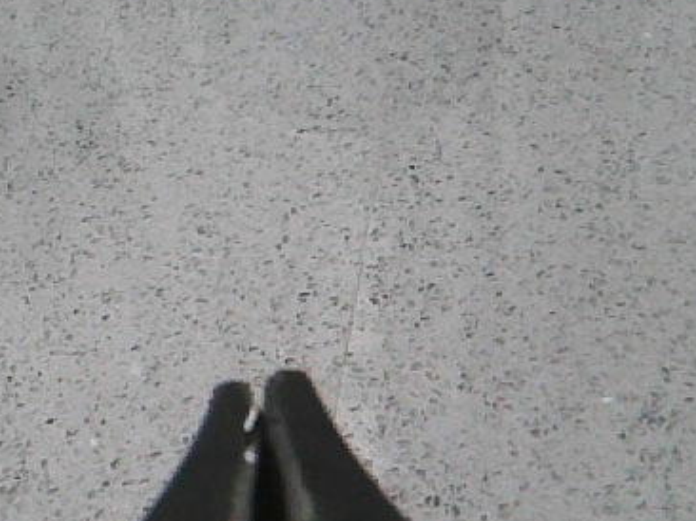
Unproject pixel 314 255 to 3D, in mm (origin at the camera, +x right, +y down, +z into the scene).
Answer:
(-11, -2, 304)

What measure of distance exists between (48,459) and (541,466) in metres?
0.133

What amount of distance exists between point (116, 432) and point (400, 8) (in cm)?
21.9

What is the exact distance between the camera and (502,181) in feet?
1.061

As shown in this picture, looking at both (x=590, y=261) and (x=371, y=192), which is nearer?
(x=590, y=261)

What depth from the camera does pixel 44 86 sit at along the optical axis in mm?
369

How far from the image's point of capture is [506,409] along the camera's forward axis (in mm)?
266

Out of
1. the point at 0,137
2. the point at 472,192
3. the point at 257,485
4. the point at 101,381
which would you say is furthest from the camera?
the point at 0,137

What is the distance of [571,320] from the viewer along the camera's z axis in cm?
28.5

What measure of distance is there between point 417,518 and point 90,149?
0.602 ft

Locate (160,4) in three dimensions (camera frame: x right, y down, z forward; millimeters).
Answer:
(-83, -113, 404)

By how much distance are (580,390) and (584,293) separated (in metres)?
0.034

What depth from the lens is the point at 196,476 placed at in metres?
0.089

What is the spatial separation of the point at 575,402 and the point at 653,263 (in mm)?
57

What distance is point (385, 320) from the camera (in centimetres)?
28.7

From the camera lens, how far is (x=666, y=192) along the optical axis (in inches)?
12.46

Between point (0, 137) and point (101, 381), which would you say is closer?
point (101, 381)

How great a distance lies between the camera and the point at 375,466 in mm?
256

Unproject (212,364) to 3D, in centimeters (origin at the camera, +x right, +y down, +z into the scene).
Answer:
(-4.0, 3.1, 27.8)

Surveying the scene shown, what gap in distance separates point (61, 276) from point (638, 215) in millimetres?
187

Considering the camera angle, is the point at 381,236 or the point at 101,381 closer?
the point at 101,381

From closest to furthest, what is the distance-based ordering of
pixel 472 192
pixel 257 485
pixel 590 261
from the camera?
pixel 257 485, pixel 590 261, pixel 472 192

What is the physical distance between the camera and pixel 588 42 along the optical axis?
0.371 m
